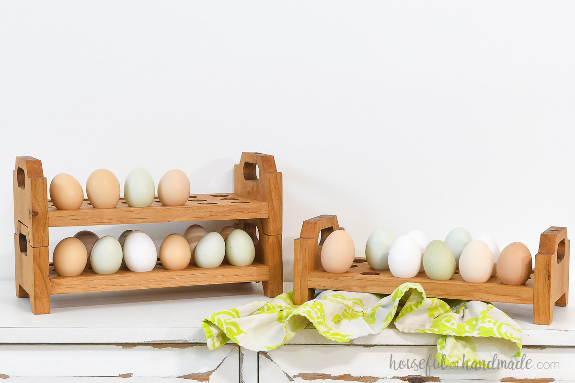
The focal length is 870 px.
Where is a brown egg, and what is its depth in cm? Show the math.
Position in the image: (514, 264)
Endpoints: (511, 284), (519, 242)
Span in pixels = sqrt((519 - 511)^2 + (284 - 242)^2) = 43 px
Actual span: about 5.4 cm
Distance from the camera = focal length * actual span / span in pixels = 870 * 5.4 / 43 = 109.3 cm
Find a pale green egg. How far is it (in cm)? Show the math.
Position in the image: (457, 242)
Endpoints: (455, 266), (460, 227)
Span in pixels = sqrt((460 - 455)^2 + (266 - 227)^2) = 39 px
Actual span: about 5.4 cm
Distance from the camera = focal length * actual span / span in pixels = 870 * 5.4 / 39 = 120.5 cm
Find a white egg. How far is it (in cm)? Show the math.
Position in the image: (476, 262)
Endpoints: (474, 282), (477, 240)
Span in pixels = sqrt((477 - 474)^2 + (282 - 240)^2) = 42 px
Actual span: about 5.4 cm
Distance from the camera = focal length * actual span / span in pixels = 870 * 5.4 / 42 = 111.9 cm
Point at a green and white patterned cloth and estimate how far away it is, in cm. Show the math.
Position in the image: (367, 319)
Endpoints: (204, 319), (519, 328)
Span in pixels = sqrt((519 - 204)^2 + (328 - 319)^2) = 315 px
Actual span: about 38.7 cm
Distance from the camera = focal length * actual span / span in pixels = 870 * 38.7 / 315 = 106.9 cm
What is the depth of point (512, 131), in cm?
139.7
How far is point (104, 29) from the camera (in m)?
1.353
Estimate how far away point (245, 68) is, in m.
1.382
